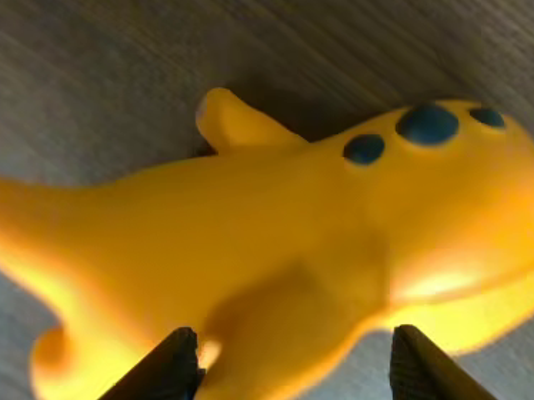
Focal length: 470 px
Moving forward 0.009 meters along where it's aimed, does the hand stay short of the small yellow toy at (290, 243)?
Yes
